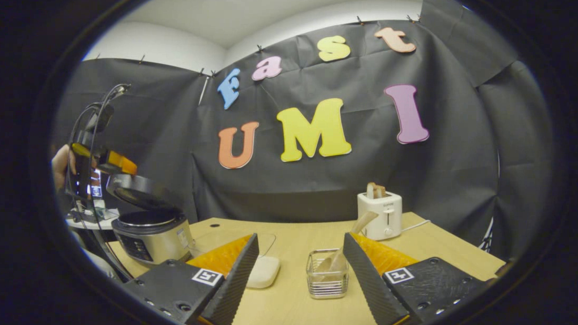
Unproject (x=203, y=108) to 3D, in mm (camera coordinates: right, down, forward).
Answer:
(-705, -515, 1258)

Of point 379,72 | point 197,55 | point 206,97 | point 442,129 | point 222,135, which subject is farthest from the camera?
point 197,55

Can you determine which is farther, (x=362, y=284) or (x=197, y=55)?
(x=197, y=55)

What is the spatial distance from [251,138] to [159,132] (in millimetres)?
718

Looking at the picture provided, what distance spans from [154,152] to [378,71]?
4.771 feet

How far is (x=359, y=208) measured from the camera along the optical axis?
605 millimetres

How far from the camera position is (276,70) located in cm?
101.0

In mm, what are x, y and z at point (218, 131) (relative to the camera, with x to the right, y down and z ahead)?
(-503, -260, 1162)

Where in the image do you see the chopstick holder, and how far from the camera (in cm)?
(327, 274), 23.8 cm

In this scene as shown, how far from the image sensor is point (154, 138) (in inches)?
37.10

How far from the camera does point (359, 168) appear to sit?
0.690 meters

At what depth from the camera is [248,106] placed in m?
1.068

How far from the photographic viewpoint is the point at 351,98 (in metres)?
0.725

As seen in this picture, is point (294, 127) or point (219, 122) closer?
point (294, 127)

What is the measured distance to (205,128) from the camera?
1182 mm

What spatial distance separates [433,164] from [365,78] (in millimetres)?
552

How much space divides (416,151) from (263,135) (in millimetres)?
776

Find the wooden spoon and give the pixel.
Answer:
(364, 221)

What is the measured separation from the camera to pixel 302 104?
85.5 cm
